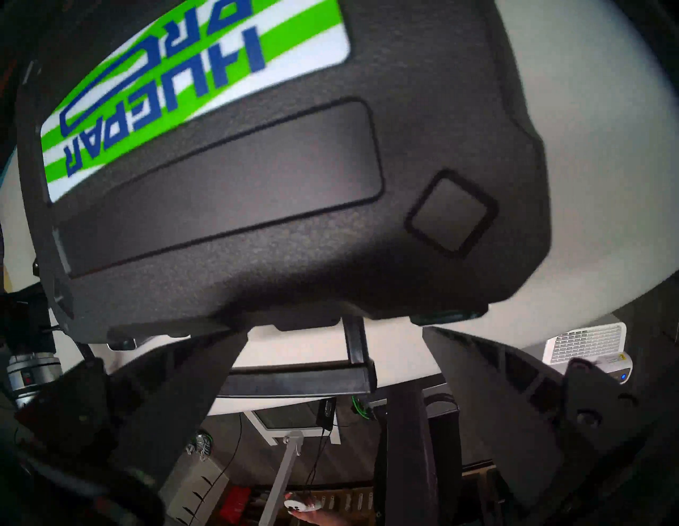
closer one (the surface at (179, 470), the surface at (306, 332))	The surface at (306, 332).
farther object (the surface at (252, 346) | the surface at (309, 419))	The surface at (309, 419).
more distant of the surface at (543, 117) / the surface at (496, 320)	The surface at (496, 320).
the surface at (375, 434) distance from viewpoint	1.454 metres.
3D distance between the surface at (252, 346) and the surface at (496, 320)	0.212 metres.
